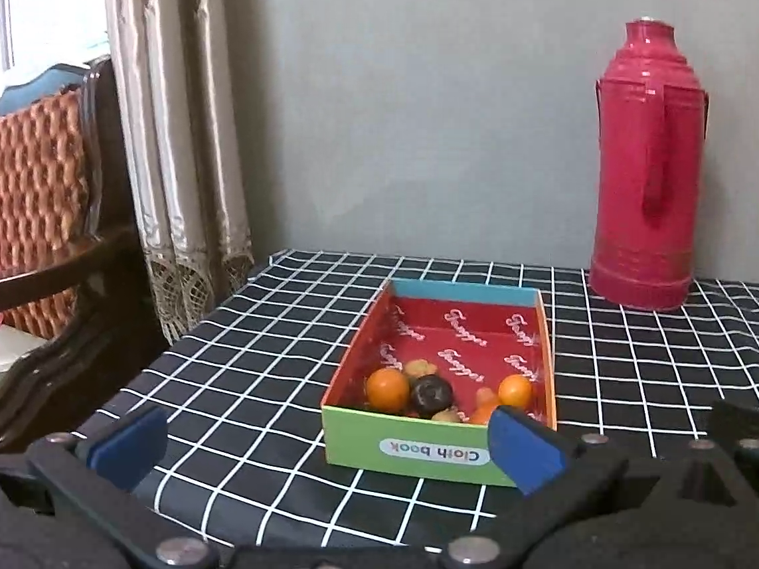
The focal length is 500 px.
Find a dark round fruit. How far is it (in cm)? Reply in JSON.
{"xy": [431, 395], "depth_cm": 39.6}
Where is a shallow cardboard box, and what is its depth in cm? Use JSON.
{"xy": [435, 456], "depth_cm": 32.7}
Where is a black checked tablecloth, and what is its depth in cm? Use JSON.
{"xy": [641, 367], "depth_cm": 43.2}
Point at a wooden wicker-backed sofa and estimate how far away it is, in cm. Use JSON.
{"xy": [38, 185], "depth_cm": 84.1}
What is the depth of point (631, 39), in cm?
46.6
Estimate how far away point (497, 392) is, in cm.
42.1
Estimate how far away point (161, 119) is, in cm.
69.4
